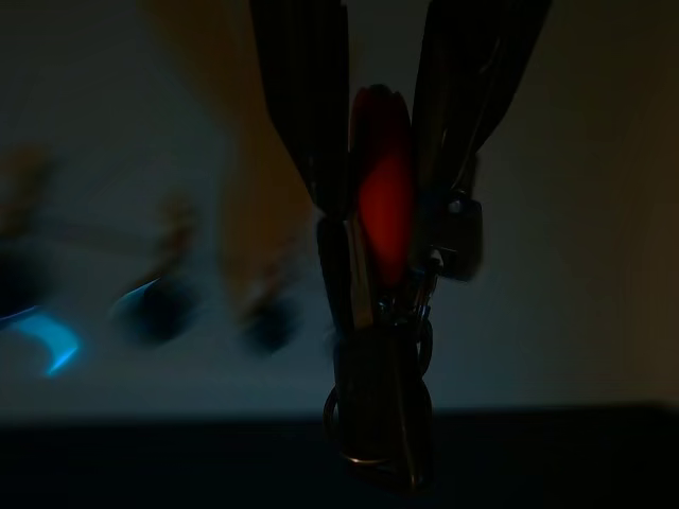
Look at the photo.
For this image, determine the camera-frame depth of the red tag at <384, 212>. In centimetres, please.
~8.2 cm.

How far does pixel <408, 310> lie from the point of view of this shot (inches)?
~3.5 in.

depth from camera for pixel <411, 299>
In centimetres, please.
~8.9 cm.

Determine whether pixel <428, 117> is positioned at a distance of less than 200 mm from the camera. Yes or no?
Yes.

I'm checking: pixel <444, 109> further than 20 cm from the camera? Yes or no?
No.

